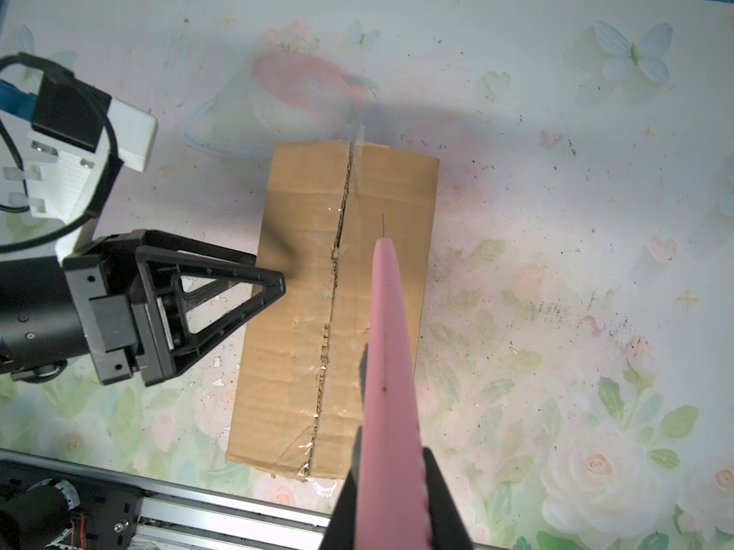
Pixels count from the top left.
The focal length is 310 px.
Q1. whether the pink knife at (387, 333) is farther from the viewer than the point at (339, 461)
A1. no

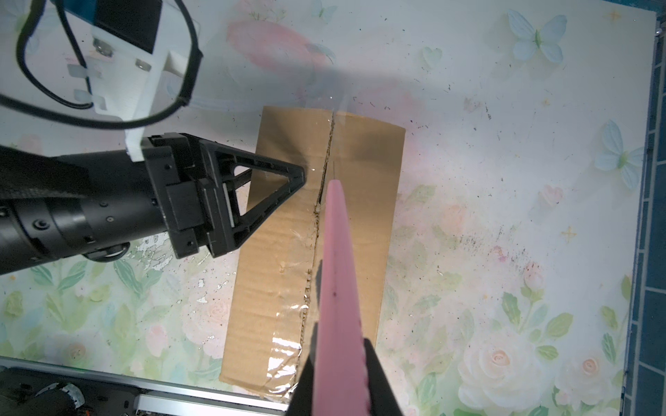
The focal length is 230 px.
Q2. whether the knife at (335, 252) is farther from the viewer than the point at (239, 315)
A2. no

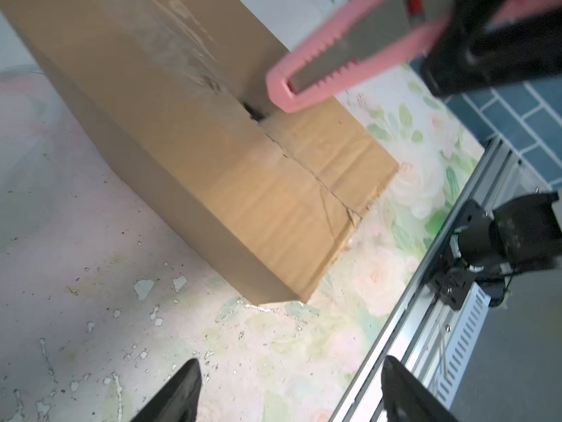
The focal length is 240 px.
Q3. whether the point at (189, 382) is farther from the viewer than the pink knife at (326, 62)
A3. no

